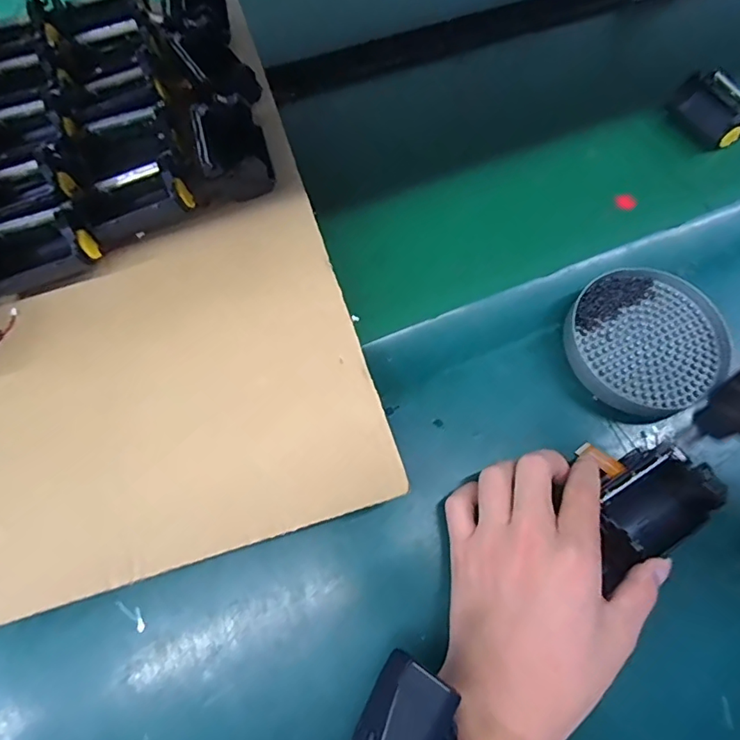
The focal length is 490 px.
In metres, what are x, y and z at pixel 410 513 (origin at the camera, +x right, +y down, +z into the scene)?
(0.027, 0.096, 0.328)

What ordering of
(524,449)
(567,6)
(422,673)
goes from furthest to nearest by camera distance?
(567,6) > (524,449) > (422,673)

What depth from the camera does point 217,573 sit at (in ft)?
1.01

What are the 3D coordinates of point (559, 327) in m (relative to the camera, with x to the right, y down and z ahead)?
(0.147, -0.033, 0.378)

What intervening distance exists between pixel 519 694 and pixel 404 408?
0.591ft

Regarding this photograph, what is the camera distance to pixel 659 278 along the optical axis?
0.38 metres

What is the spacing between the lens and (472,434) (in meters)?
0.35

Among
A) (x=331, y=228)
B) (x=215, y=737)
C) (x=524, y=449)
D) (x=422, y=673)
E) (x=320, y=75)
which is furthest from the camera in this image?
(x=320, y=75)

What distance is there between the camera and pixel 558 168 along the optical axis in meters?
0.46

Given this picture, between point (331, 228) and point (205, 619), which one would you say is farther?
point (331, 228)

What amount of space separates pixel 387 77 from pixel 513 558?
1.503ft

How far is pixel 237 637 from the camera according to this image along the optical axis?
0.30 m

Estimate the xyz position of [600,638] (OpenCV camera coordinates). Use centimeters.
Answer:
(12.2, 14.1, 25.6)

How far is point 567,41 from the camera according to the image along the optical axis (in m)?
0.56

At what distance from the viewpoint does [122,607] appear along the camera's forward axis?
0.30m

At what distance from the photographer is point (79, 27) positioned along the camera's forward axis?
409 mm

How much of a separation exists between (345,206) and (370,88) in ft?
0.45

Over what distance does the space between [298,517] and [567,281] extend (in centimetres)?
27.3

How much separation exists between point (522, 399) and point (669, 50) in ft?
1.73

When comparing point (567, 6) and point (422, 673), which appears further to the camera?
point (567, 6)

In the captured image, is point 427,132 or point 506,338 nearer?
point 506,338

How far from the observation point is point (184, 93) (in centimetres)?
38.6

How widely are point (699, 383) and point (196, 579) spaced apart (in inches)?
14.70
